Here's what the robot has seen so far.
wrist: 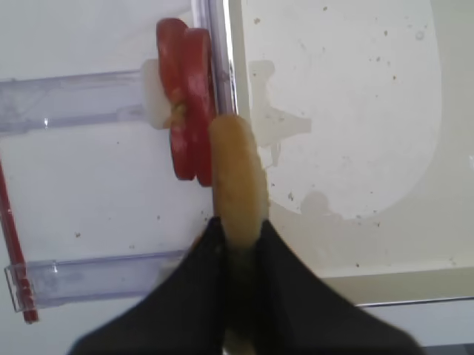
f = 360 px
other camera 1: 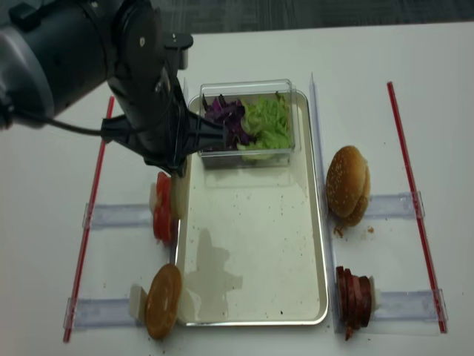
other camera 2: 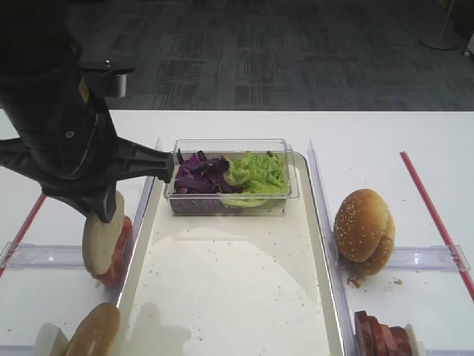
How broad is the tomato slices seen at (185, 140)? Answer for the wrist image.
About 1.0 inches
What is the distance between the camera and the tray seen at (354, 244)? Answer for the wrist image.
About 10.8 inches
